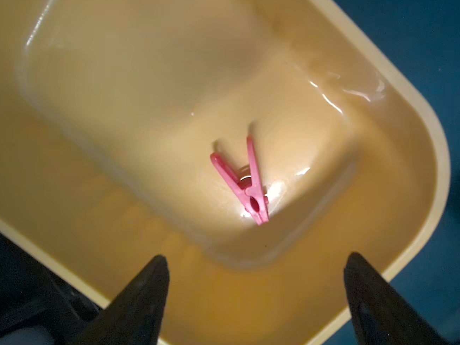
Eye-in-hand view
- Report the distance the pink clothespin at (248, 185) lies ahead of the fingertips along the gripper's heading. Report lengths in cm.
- Looks like 7 cm.
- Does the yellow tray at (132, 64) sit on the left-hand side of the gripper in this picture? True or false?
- true
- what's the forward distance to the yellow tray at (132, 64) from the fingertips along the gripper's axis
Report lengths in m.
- Roughly 0.10 m ahead of the tips.
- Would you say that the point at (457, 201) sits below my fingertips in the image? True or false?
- False.
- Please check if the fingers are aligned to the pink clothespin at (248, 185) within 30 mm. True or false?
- true
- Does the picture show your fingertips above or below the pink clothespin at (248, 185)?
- The fingertips appear below the pink clothespin at (248, 185) in the picture.
